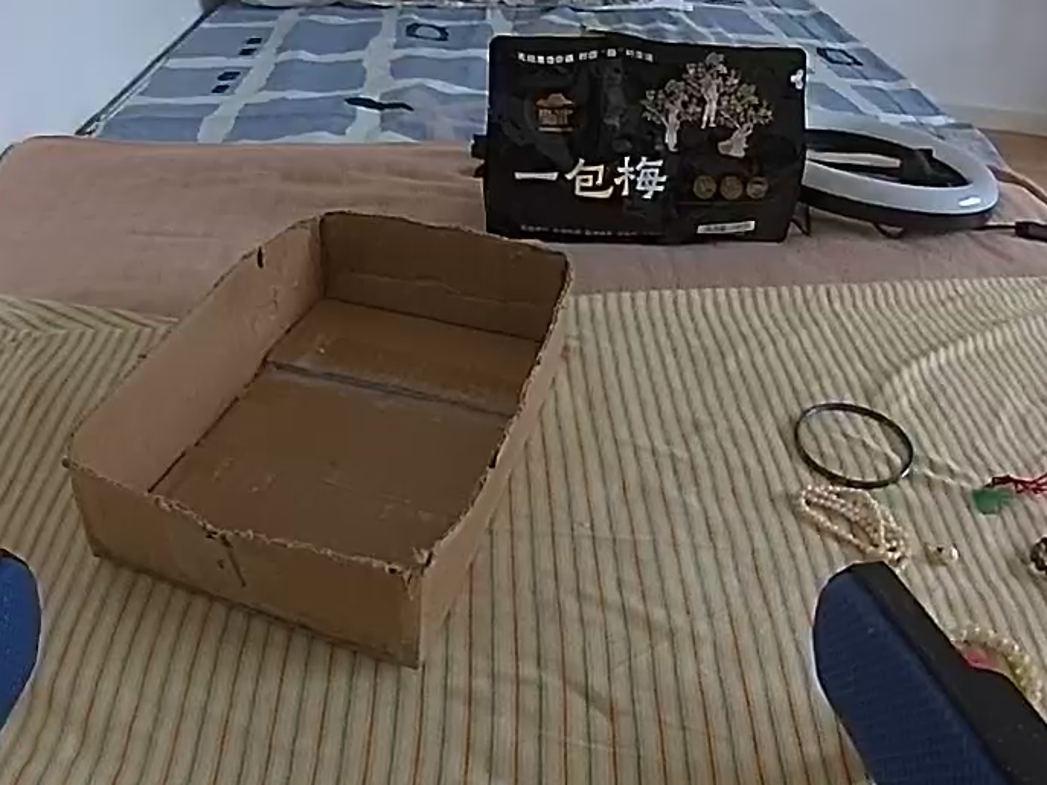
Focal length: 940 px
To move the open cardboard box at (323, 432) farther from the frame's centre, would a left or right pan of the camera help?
Right.
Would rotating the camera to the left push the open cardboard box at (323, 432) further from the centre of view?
No.
